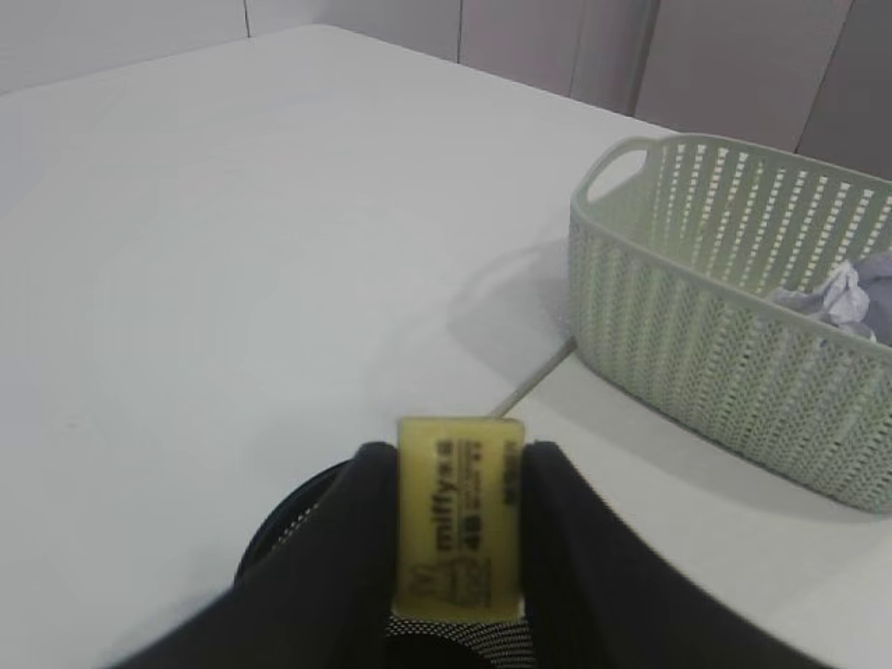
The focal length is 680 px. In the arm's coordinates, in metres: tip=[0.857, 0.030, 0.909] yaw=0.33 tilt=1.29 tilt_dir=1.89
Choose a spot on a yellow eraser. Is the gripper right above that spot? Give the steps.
Yellow eraser: at (460, 537)
Where the gripper would land: (460, 492)
Offset right in the picture ≈ -0.001 m
Offset up in the picture ≈ -0.011 m
Picture right, in the arm's axes = (cos(yaw), sin(yaw)) = (cos(0.33), sin(0.33)) = (0.946, 0.324)
Picture up, in the arm's axes = (-sin(yaw), cos(yaw)) = (-0.324, 0.946)
Move = offset right × picture right + offset up × picture up = -0.001 × (0.946, 0.324) + (-0.011) × (-0.324, 0.946) = (0.003, -0.011) m
Goal = tip + move = (0.857, 0.030) + (0.003, -0.011) = (0.860, 0.019) m
Length of the move = √(0.003² + (-0.011)²) = 0.011 m
Lined up (within 0.02 m)? 0.011 < 0.02, so yes
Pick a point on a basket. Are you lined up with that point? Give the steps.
Basket: at (724, 336)
Where the gripper would land: (460, 492)
Offset right in the picture ≈ 0.120 m
Offset up in the picture ≈ 0.152 m
Picture right, in the arm's axes = (cos(yaw), sin(yaw)) = (cos(0.33), sin(0.33)) = (0.946, 0.324)
Picture up, in the arm's axes = (-sin(yaw), cos(yaw)) = (-0.324, 0.946)
Move = offset right × picture right + offset up × picture up = 0.120 × (0.946, 0.324) + 0.152 × (-0.324, 0.946) = (0.064, 0.183) m
Goal = tip + move = (0.857, 0.030) + (0.064, 0.183) = (0.921, 0.213) m
Length of the move = √(0.064² + 0.183²) = 0.194 m
Lined up (within 0.02 m)? 0.194 ≥ 0.02, so no
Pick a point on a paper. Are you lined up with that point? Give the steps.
Paper: at (842, 297)
Where the gripper would land: (460, 492)
Offset right in the picture ≈ 0.178 m
Offset up in the picture ≈ 0.176 m
Picture right, in the arm's axes = (cos(yaw), sin(yaw)) = (cos(0.33), sin(0.33)) = (0.946, 0.324)
Picture up, in the arm's axes = (-sin(yaw), cos(yaw)) = (-0.324, 0.946)
Move = offset right × picture right + offset up × picture up = 0.178 × (0.946, 0.324) + 0.176 × (-0.324, 0.946) = (0.111, 0.224) m
Goal = tip + move = (0.857, 0.030) + (0.111, 0.224) = (0.968, 0.254) m
Length of the move = √(0.111² + 0.224²) = 0.250 m
Lined up (within 0.02 m)? 0.250 ≥ 0.02, so no
